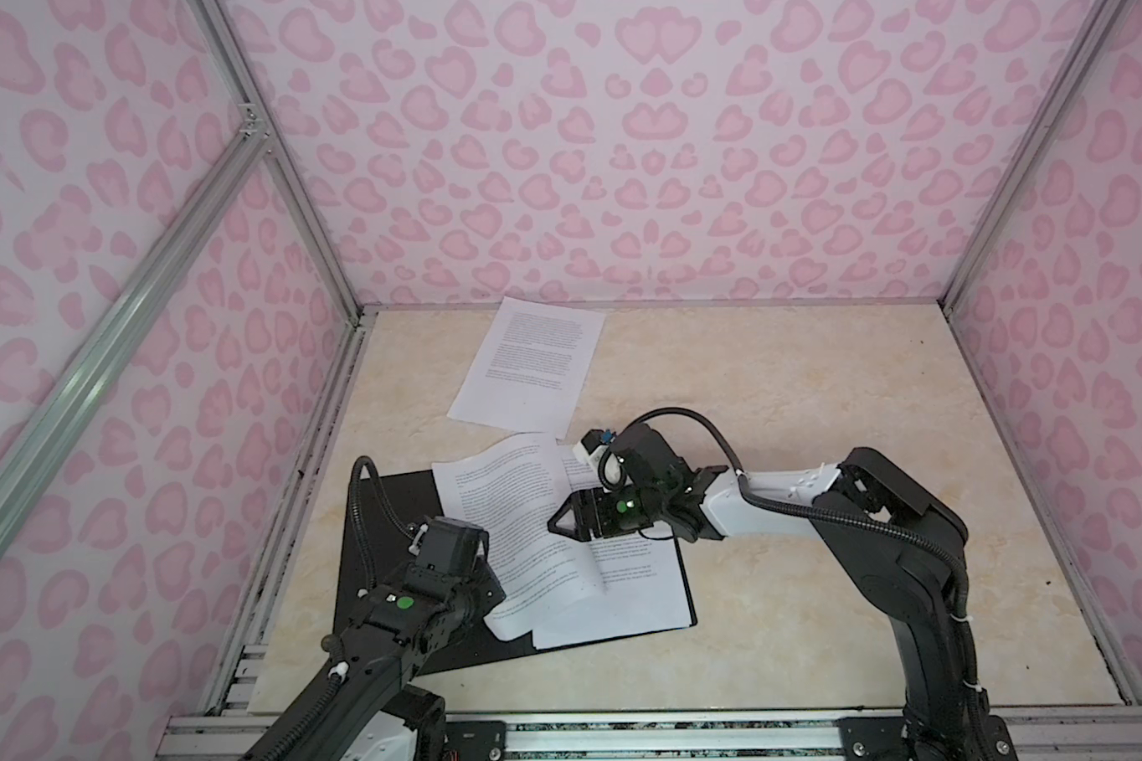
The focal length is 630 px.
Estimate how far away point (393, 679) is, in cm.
56.1
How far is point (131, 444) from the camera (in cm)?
73.4
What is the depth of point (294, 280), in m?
1.09
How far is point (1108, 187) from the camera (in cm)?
88.0
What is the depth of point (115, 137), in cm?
70.5
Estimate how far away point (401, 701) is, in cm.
66.0
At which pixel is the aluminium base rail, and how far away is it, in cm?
(548, 755), 76.3 cm
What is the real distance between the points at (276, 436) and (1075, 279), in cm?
128.8
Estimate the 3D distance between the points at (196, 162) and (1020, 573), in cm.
127.5
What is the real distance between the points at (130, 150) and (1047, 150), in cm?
126.8
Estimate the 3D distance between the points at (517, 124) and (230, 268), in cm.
47.6
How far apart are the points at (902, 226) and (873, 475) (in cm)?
73.4
